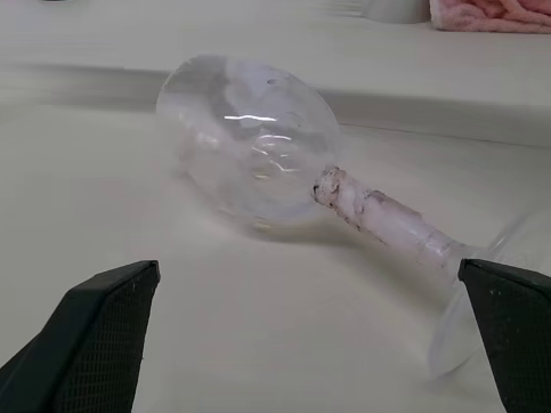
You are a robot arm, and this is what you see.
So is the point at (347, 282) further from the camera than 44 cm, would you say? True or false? false
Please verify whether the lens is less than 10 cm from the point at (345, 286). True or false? false
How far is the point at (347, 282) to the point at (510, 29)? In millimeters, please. 437
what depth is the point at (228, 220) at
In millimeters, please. 229
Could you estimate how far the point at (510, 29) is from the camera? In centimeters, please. 49.9
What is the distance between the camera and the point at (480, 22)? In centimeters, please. 49.8
